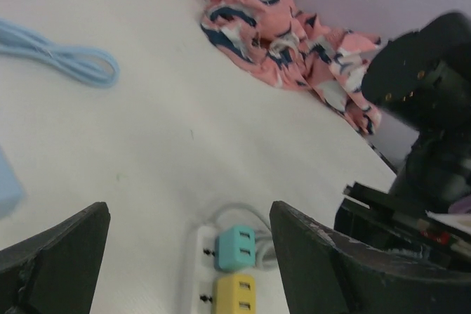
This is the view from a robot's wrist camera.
If the gripper shifted slightly left, as seen from its camera, would its distance to the teal plug at (x=234, y=242) become smaller or larger?
Answer:
Larger
To crop the yellow plug at (x=234, y=293) out of the photo while keeping the teal plug at (x=234, y=242), which edge should you trim from: bottom or top?
Answer:
Bottom
Is nudging the teal plug at (x=234, y=242) to the left in the camera frame the way to close the gap between it and the gripper?
Answer:
Yes
